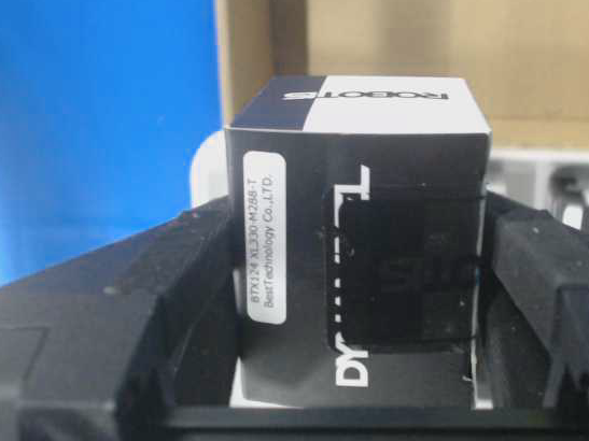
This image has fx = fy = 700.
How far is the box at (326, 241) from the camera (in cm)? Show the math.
Physical size ~ 4.5 cm
Endpoints: (234, 241), (479, 241)
Apparent size = 479 - 234 = 245 px
Depth = focal length * physical size / apparent size = 700 * 4.5 / 245 = 12.9 cm
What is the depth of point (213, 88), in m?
0.430
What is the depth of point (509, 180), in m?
0.404
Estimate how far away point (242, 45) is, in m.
0.369
